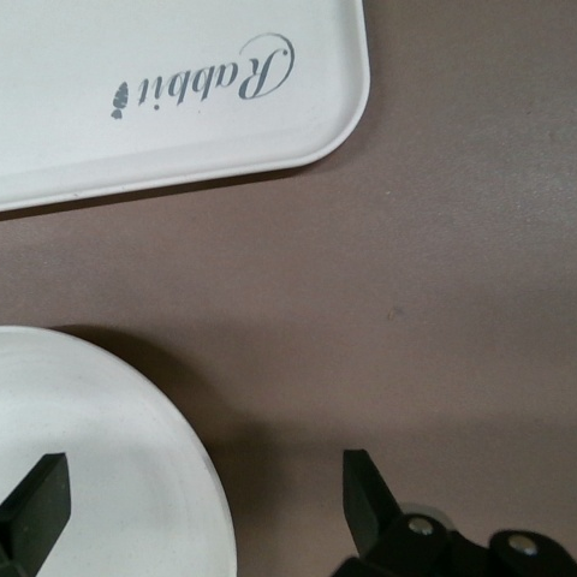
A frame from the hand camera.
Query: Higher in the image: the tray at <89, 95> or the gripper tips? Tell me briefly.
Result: The tray at <89, 95> is higher in the image.
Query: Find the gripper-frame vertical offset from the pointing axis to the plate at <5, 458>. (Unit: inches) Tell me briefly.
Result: Go 1.2 inches down.
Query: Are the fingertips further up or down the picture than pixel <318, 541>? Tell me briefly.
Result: In the picture, the fingertips appear further up.
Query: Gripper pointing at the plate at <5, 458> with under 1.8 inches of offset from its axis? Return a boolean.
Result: False
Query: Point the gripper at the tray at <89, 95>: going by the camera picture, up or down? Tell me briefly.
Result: Move up in the image.
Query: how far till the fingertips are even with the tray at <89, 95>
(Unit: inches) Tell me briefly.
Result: Approximately 2.9 inches.
